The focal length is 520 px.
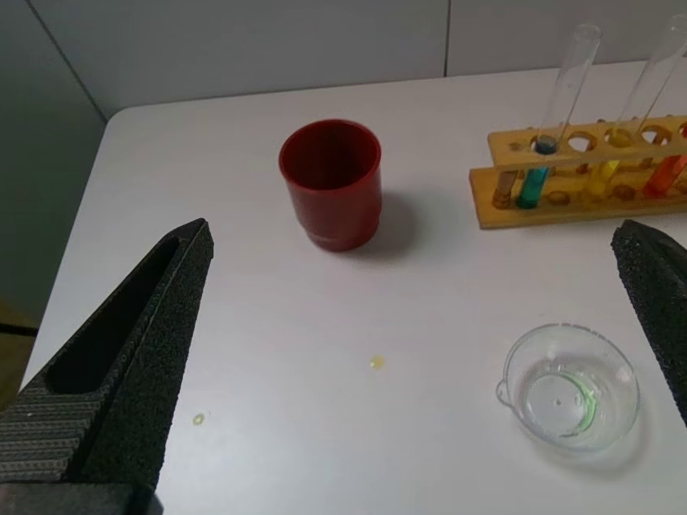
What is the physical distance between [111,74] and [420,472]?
0.52 metres

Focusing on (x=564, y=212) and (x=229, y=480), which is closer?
(x=229, y=480)

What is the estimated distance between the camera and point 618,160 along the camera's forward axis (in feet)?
1.28

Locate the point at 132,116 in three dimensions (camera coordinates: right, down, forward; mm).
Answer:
(-236, -158, 590)

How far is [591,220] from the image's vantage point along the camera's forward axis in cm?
45.2

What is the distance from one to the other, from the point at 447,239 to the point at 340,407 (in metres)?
0.17

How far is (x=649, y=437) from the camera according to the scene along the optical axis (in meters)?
0.35

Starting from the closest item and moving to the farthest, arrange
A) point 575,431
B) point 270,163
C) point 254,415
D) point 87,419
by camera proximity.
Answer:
1. point 87,419
2. point 575,431
3. point 254,415
4. point 270,163

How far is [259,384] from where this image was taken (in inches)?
15.98

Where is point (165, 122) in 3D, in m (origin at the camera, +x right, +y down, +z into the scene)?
(-0.195, -0.149, 0.578)

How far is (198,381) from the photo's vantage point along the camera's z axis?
0.41 m

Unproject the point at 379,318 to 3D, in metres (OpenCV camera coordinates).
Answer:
(0.030, 0.050, 0.425)

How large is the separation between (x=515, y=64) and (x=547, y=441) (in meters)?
0.42

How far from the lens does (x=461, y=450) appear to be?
36.3 cm

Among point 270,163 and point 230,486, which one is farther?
point 270,163

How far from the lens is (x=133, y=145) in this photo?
1.853 feet

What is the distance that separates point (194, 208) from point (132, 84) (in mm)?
197

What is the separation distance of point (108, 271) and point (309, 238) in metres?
0.18

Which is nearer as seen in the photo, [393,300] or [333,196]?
[333,196]

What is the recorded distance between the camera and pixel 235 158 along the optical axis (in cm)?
53.8

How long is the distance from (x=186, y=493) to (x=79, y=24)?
18.05 inches

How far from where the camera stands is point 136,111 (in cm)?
59.6

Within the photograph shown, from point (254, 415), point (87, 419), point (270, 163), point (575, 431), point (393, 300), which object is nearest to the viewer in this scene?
point (87, 419)
